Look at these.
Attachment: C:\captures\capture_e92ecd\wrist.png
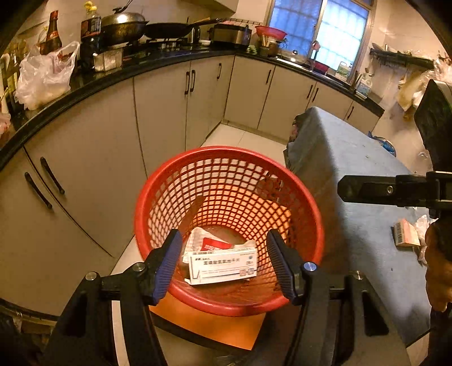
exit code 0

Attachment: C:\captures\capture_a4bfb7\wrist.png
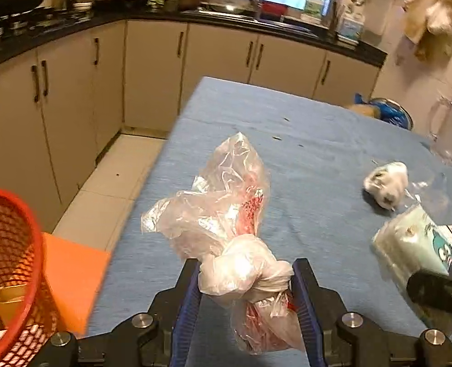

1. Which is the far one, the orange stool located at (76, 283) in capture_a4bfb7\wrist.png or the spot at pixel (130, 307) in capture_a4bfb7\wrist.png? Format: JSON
{"value": "orange stool located at (76, 283) in capture_a4bfb7\\wrist.png"}
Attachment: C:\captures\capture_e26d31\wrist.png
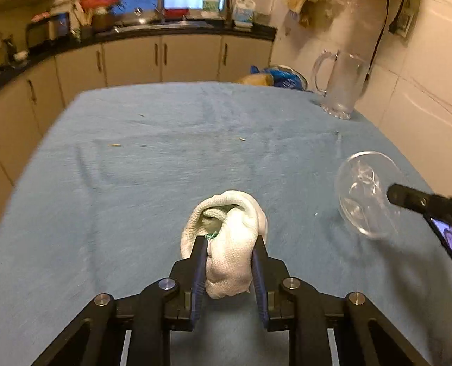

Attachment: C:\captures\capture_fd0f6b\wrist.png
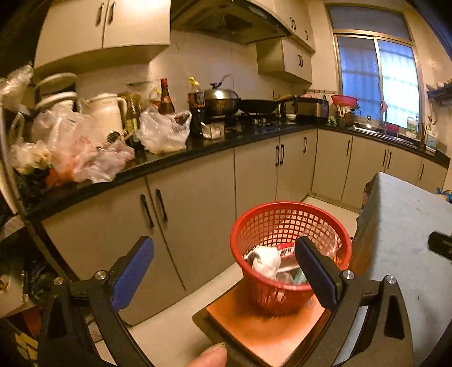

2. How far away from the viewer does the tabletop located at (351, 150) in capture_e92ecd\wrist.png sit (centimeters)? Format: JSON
{"value_cm": 35.0}
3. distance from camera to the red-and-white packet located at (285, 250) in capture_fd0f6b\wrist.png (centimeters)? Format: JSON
{"value_cm": 31.9}
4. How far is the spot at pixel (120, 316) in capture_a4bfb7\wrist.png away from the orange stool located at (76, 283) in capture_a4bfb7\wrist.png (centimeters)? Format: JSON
{"value_cm": 24.5}
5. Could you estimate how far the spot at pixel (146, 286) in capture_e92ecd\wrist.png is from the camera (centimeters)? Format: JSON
{"value_cm": 6.4}
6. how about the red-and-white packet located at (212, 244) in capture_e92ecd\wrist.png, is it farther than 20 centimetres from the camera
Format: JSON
{"value": true}
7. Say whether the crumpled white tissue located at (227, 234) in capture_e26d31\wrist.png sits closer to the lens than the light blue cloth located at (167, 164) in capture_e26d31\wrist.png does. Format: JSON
{"value": true}
